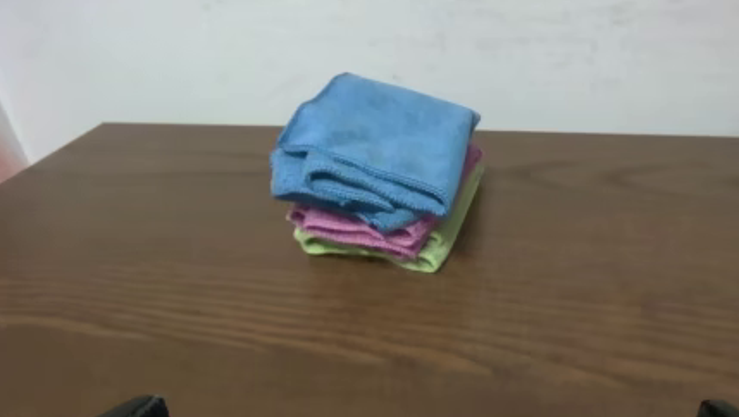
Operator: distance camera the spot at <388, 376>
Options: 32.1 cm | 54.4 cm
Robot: 32.1 cm
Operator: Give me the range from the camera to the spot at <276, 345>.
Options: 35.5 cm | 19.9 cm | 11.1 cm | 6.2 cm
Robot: 35.5 cm
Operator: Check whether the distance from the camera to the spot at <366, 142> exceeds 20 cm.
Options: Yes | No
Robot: Yes
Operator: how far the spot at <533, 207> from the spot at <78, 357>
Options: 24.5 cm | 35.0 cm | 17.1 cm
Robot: 35.0 cm
